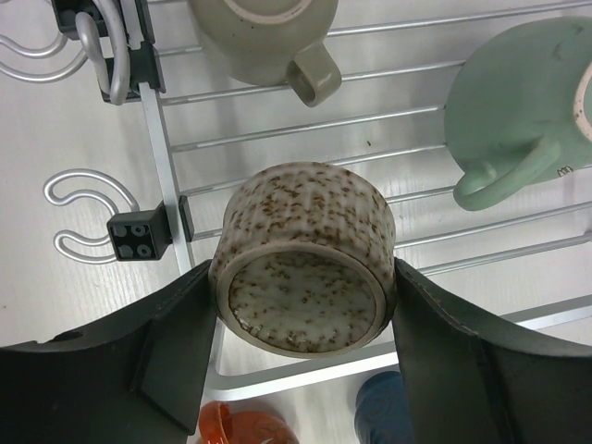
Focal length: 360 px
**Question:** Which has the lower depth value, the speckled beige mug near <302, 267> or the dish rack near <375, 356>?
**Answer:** speckled beige mug

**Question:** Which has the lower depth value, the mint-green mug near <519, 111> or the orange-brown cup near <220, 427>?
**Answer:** mint-green mug

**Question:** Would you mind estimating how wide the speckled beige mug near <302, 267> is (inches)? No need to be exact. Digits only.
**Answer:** 2

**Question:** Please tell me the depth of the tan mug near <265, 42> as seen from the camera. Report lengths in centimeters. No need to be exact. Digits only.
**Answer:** 14

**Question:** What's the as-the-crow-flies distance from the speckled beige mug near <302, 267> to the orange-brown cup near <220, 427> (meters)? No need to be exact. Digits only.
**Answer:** 0.15

